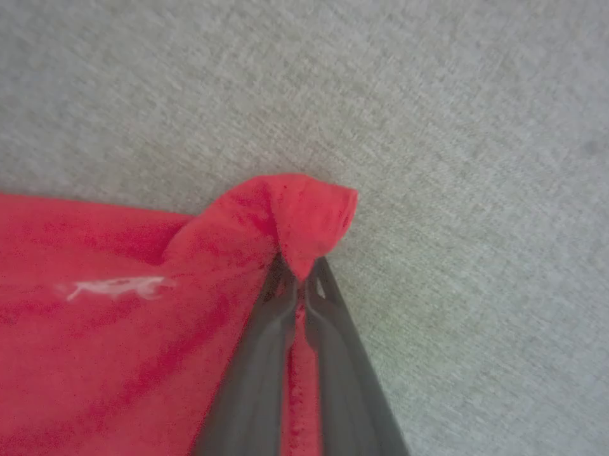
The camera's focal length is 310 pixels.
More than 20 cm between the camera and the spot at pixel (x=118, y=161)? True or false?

false

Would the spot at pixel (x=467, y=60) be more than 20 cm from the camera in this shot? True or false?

false

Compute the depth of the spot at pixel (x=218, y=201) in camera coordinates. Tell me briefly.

The spot at pixel (x=218, y=201) appears at a camera distance of 8.4 cm.

